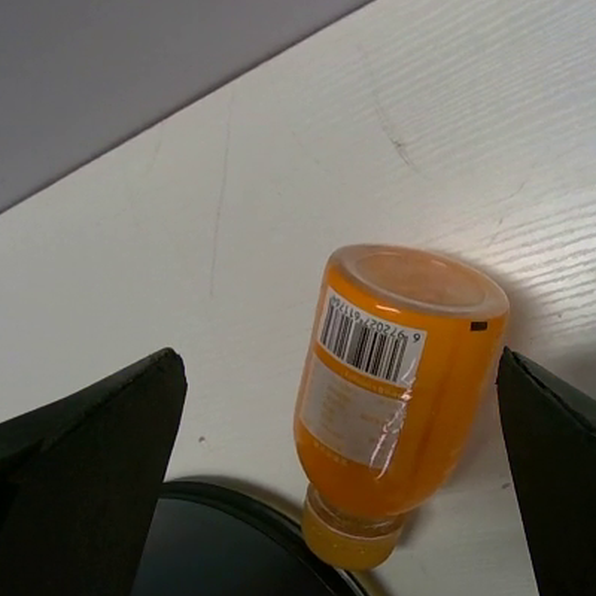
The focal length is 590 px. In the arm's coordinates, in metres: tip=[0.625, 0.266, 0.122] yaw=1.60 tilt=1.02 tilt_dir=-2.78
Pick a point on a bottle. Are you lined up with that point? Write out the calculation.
Bottle: pixel (410, 325)
Spot straight below the gripper: (387, 360)
Gap right in the image ≈ 0.007 m
Gap up in the image ≈ 0.010 m
Image right, in the arm's axes = (cos(yaw), sin(yaw)) = (cos(1.60), sin(1.60)) = (-0.029, 1.000)
Image up, in the arm's axes = (-sin(yaw), cos(yaw)) = (-1.000, -0.029)
Move = gap right · image right + gap up · image up = 0.007 · (-0.029, 1.000) + 0.010 · (-1.000, -0.029) = (-0.010, 0.007) m
Goal = tip + move = (0.625, 0.266) + (-0.010, 0.007) = (0.615, 0.273) m
Distance to move = √((-0.010)² + 0.007²) = 0.012 m
Lined up (within 0.02 m)? 0.012 < 0.02, so yes
